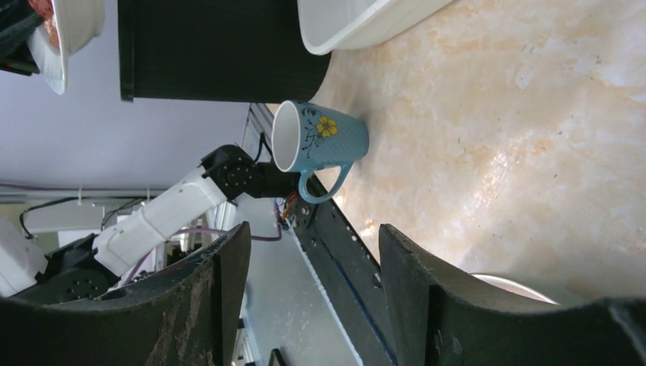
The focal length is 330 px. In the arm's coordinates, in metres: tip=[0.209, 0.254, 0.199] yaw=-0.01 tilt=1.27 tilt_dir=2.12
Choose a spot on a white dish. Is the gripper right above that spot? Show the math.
White dish: pixel (340, 18)
Where the gripper would land: (532, 223)
Gap right in the picture ≈ -0.201 m
Gap up in the picture ≈ 0.251 m
Picture right, in the arm's axes = (cos(yaw), sin(yaw)) = (cos(-0.01), sin(-0.01)) = (1.000, -0.010)
Picture up, in the arm's axes = (-sin(yaw), cos(yaw)) = (0.010, 1.000)
Move = gap right × picture right + gap up × picture up = -0.201 × (1.000, -0.010) + 0.251 × (0.010, 1.000) = (-0.198, 0.253) m
Target = tip + move = (0.209, 0.254) + (-0.198, 0.253) = (0.011, 0.507) m
Length of the move = √((-0.198)² + 0.253²) = 0.321 m
Lined up (within 0.02 m)? 0.321 ≥ 0.02, so no
